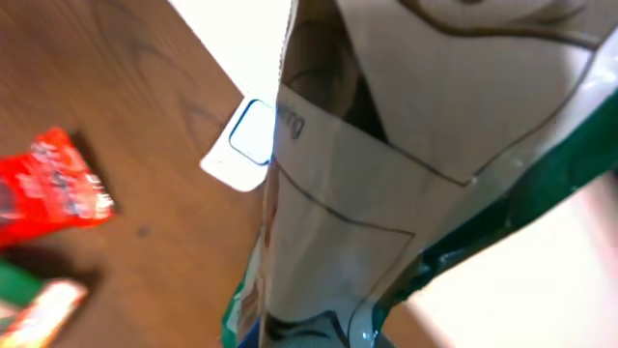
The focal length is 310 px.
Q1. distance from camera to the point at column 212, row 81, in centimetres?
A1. About 53.2 cm

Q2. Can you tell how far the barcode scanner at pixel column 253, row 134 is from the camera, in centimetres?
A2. About 45.8 cm

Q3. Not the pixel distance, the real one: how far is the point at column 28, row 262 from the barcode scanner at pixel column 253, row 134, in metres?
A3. About 0.295 m

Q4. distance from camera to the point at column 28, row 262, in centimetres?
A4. About 33.2 cm

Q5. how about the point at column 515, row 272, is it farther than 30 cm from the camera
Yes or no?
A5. Yes

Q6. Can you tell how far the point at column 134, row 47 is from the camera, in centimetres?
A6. About 46.7 cm

